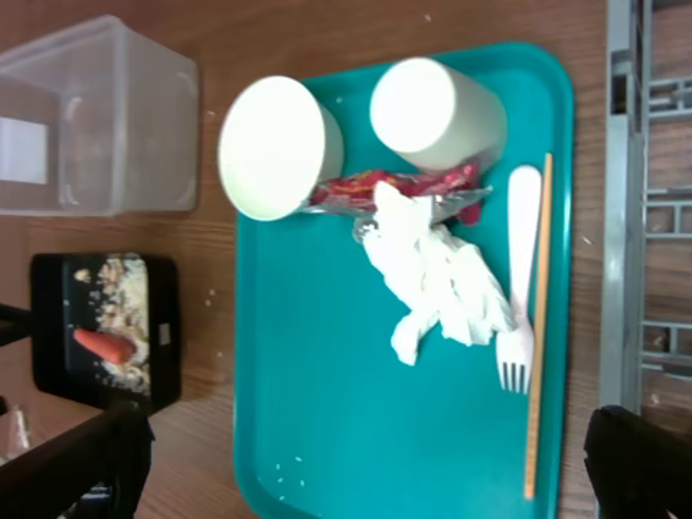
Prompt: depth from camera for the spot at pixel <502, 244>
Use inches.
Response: It's about 13.1 inches away.

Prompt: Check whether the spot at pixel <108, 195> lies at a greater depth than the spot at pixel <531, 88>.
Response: yes

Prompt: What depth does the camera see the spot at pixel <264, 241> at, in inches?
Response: I'd say 18.2 inches.

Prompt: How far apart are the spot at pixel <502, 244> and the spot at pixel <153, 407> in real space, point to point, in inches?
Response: Straight line: 15.9 inches.

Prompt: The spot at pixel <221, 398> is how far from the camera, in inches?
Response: Its depth is about 20.0 inches.

